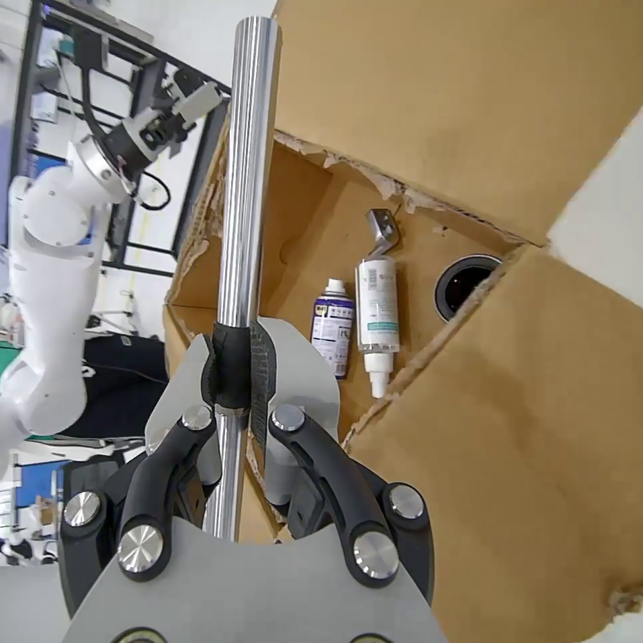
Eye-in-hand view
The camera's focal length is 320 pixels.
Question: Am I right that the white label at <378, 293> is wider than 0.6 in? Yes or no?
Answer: Yes.

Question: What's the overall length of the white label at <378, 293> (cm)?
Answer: 8.3 cm.

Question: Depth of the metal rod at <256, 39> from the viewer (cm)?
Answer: 10.0 cm.

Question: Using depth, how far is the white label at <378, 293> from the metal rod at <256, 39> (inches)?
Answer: 9.7 in.

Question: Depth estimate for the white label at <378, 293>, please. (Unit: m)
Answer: 0.313 m.

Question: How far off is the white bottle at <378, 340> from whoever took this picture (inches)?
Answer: 12.3 in.

